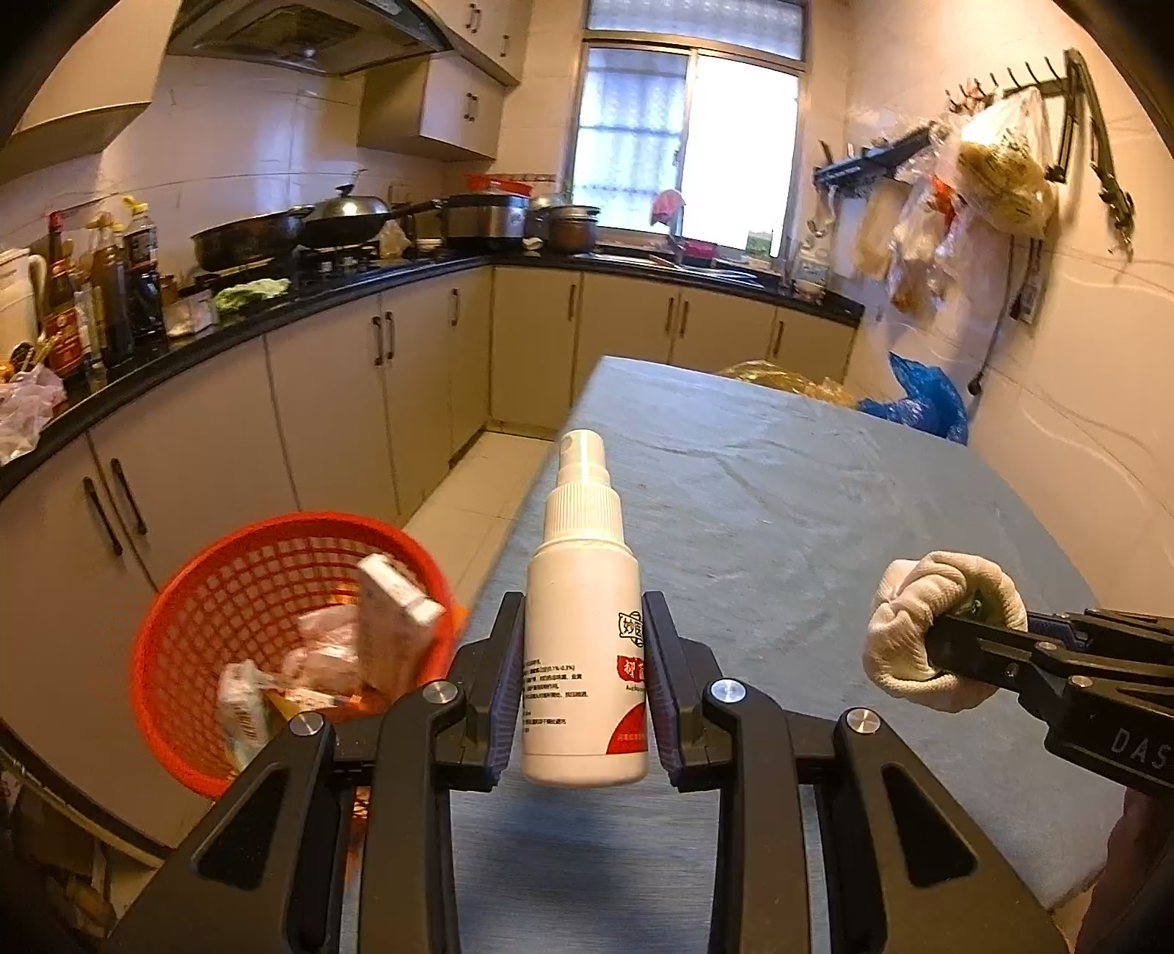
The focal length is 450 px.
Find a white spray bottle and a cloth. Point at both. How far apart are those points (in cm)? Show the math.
White spray bottle: at (585, 646), depth ≈ 9.6 cm
Cloth: at (899, 634), depth ≈ 11.9 cm
Gap across the image ≈ 10.7 cm
Depth gap = 11.9 - 9.6 = 2.3 cm
Straight-line distance = √(gap across the image² + depth gap²) = √(10.7² + 2.3²) = 10.9 cm
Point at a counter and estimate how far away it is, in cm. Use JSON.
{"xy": [293, 309], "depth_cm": 68.3}
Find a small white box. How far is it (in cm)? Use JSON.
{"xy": [392, 624], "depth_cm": 19.6}
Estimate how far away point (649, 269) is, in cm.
152.6
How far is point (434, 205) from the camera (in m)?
1.004
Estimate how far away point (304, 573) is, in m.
0.284
